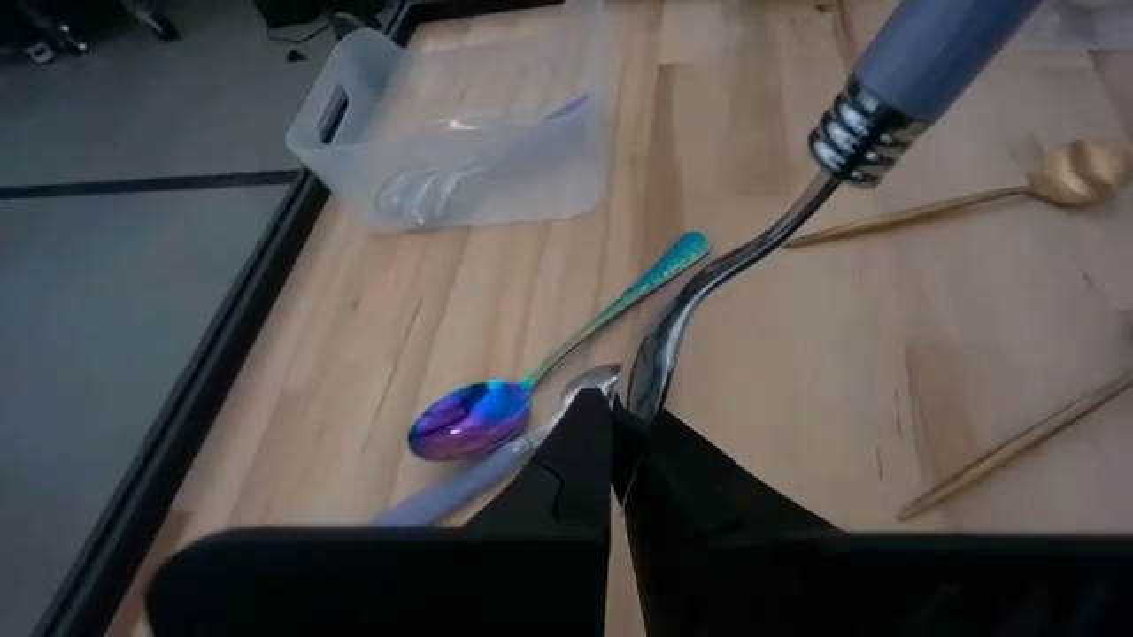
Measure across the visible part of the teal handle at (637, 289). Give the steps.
Actual size ≈ 13.9 cm
Edge pixels: (523, 381), (705, 235)
Apparent size = sqrt((705 - 523)^2 + (381 - 235)^2) = 233 px
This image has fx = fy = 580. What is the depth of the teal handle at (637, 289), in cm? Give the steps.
Distance from the camera = focal length * actual size / apparent size = 580 * 13.9 / 233 = 34.6 cm
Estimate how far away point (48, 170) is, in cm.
238.7
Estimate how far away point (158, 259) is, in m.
1.89
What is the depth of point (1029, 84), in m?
0.36
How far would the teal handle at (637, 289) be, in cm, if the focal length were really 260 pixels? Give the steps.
Distance from the camera = focal length * actual size / apparent size = 260 * 13.9 / 233 = 15.5 cm
